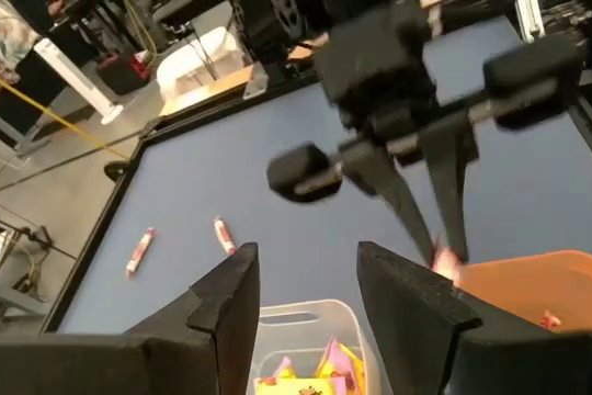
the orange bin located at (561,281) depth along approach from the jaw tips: 11.4 centimetres.
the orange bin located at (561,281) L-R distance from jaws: 18.8 centimetres to the right.
